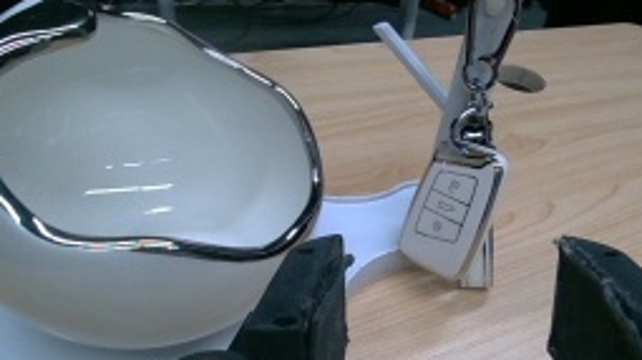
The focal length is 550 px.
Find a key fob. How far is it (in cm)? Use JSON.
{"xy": [446, 220], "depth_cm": 25.9}
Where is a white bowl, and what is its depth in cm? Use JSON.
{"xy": [124, 177], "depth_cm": 24.5}
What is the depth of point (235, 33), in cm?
183.5
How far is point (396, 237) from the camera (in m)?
0.296
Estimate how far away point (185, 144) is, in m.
0.254
